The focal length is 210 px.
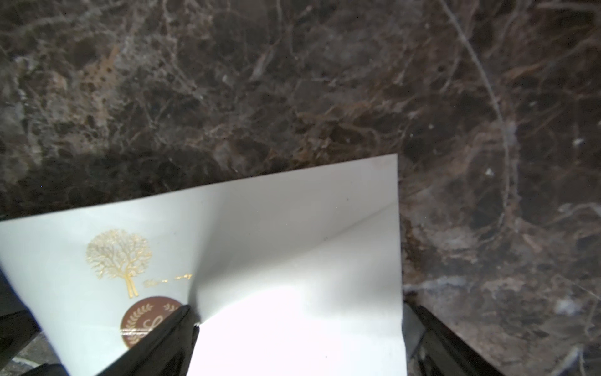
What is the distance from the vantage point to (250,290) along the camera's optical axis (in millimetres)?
101

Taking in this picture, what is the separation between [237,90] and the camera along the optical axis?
8.6 cm

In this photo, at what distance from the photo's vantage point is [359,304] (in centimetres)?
9.7

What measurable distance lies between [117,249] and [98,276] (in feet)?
0.061

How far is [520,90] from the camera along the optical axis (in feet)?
0.238

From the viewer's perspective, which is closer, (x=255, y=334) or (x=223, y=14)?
(x=223, y=14)

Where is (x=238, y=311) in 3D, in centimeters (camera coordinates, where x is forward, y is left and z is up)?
(10.4, 2.9, -5.4)

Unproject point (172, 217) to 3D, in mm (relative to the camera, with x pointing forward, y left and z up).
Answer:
(99, 59, -11)

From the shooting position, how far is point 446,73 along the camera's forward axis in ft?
0.245

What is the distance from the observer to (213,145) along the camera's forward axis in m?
0.092

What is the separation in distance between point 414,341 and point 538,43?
0.352 ft

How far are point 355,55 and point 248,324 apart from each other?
121 mm

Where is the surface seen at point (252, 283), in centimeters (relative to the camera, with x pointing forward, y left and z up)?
(10.1, 2.1, -4.0)

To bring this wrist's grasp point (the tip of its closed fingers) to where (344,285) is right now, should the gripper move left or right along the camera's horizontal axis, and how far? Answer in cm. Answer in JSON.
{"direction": "right", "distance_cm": 2.1}

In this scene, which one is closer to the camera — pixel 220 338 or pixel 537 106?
pixel 537 106

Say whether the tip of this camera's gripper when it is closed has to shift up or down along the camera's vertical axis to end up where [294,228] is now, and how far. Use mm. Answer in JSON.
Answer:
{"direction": "up", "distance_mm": 36}

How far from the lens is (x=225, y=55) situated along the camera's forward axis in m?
0.084

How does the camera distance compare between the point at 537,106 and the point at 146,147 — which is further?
the point at 146,147

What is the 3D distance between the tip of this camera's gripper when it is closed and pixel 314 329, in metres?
0.015

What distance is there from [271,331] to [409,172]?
0.308ft

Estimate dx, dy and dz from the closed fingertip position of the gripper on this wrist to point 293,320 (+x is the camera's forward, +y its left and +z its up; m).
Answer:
(0.007, 0.002, -0.007)

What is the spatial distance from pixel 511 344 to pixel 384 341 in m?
0.054

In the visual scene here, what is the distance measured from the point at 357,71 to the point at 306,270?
0.079 m

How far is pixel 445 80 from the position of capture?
0.246 feet

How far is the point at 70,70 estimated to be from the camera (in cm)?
9.4
